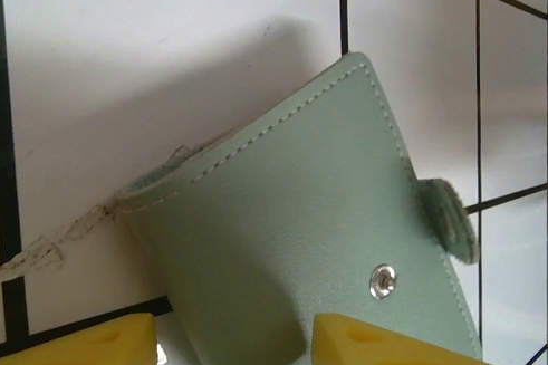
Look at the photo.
> Should the gripper go up or down in the onboard camera view so it's aimed squarely at the green leather at [268, 224]?
a) down
b) up
b)
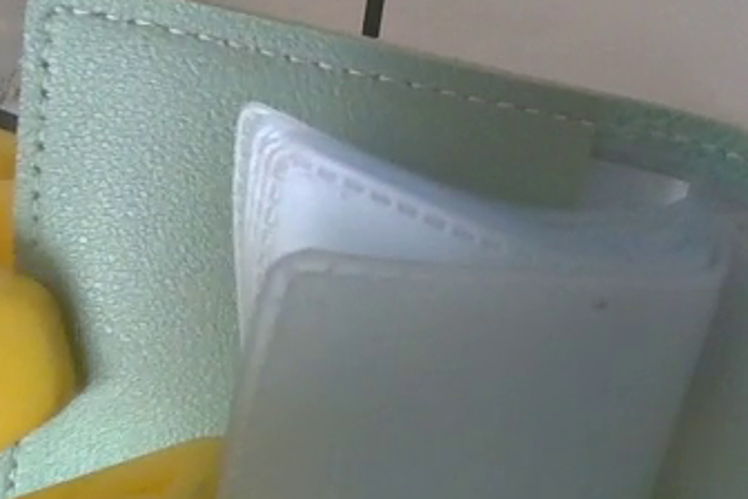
> Should the gripper go up or down in the onboard camera view so it's aimed squarely at the green leather at [139, 79]?
a) up
b) down
a)
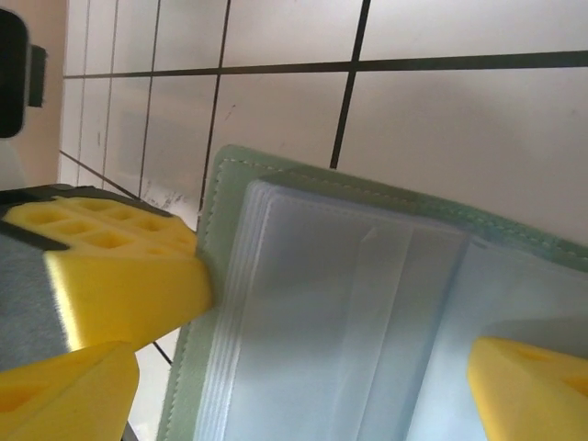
> Should the gripper go up or down in the onboard camera view so it's aimed squarely at the green leather?
a) up
b) down
a)
